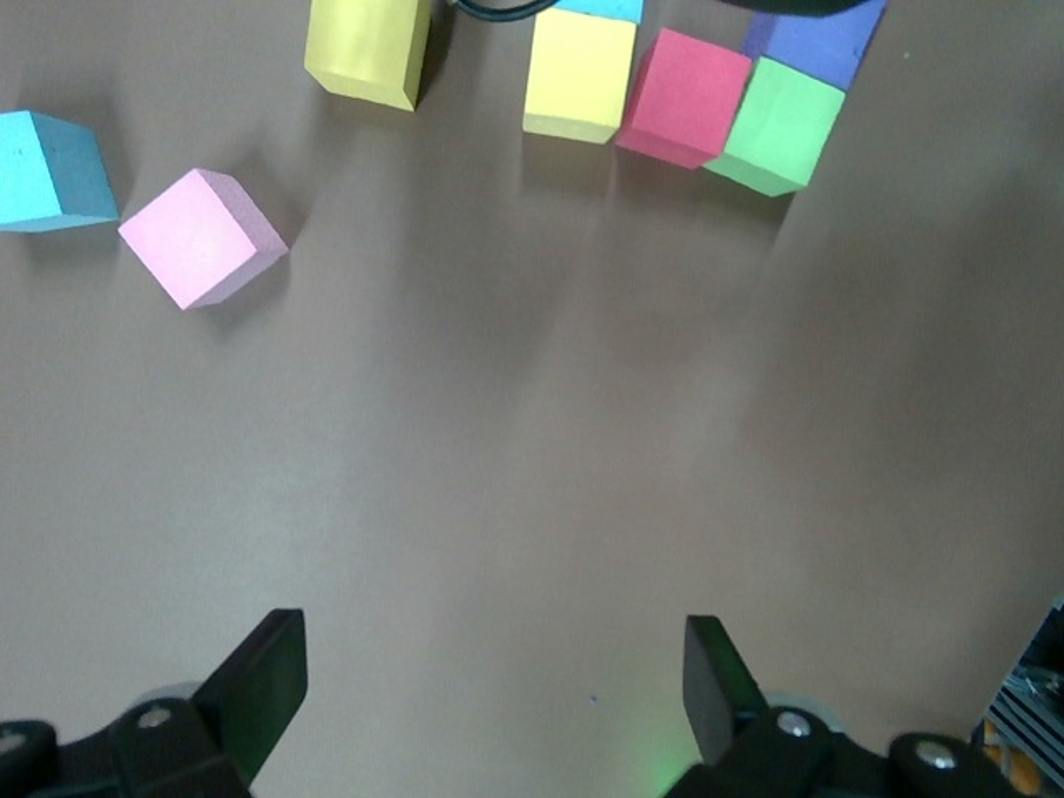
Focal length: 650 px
**After a quarter turn counterclockwise, is the yellow block located at 363,42 above or below the pink block located at 201,236?**
Above

**Would a hand coming straight in from the left edge of the frame pass the yellow block located at 363,42's horizontal position before reaching the pink block located at 201,236's?**
No

